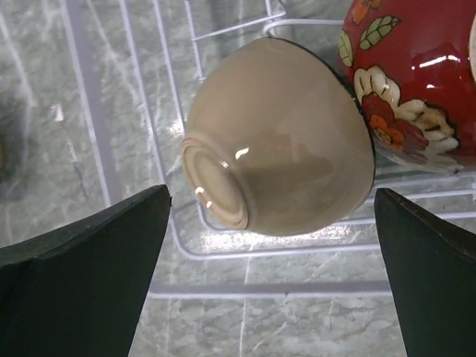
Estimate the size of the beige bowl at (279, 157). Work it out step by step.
Actual size ≈ 9.7 cm
Opposite edges: (223, 61), (322, 226)
Size in pixels = √((322 - 223)² + (226 - 61)²) = 192 px
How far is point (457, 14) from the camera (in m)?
0.126
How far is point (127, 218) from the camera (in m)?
0.114
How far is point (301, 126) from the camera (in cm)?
15.8
